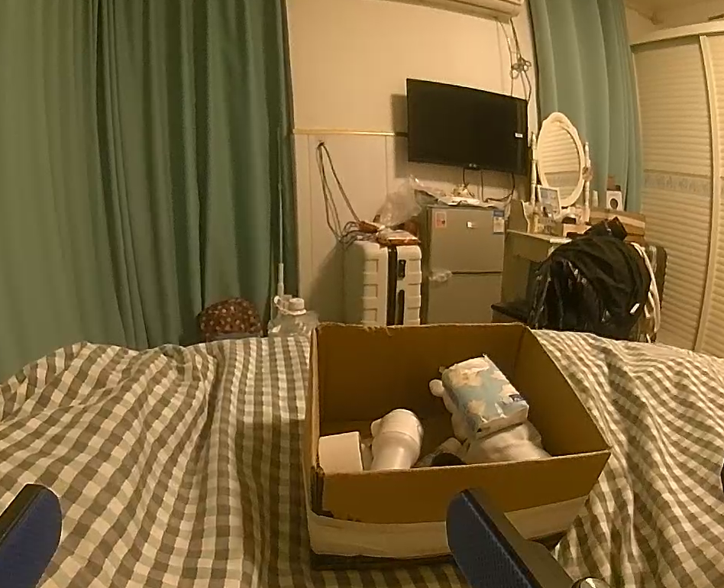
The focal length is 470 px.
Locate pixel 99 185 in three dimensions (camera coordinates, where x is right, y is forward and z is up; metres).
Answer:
(-1.212, 1.951, 0.555)

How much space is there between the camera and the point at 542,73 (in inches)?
96.16

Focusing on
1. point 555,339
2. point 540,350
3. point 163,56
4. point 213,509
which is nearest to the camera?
point 213,509

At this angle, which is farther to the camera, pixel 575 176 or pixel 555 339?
pixel 575 176

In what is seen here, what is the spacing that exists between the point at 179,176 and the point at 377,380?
2.056m

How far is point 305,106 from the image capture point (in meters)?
2.226

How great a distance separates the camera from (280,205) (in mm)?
2327

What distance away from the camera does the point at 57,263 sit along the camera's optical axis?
1.306 meters

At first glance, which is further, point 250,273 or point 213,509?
point 250,273

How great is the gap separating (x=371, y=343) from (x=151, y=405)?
0.686 ft

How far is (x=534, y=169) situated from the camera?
8.049ft

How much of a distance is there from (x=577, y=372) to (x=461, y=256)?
1617 millimetres

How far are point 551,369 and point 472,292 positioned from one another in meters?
1.807

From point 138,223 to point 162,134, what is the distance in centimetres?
46.9

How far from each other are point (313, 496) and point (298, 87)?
2.265 meters

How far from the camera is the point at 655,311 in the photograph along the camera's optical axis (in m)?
1.555

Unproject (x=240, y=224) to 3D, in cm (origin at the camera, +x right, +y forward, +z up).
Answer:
(-61.7, 235.8, 36.5)

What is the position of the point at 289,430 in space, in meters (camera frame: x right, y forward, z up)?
(-0.069, 0.441, -0.133)

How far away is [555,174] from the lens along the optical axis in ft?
8.220

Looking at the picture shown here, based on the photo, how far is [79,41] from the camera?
1613 mm

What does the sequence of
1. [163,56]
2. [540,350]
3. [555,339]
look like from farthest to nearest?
[163,56]
[555,339]
[540,350]

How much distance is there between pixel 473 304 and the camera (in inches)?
86.05

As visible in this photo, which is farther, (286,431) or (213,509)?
(286,431)
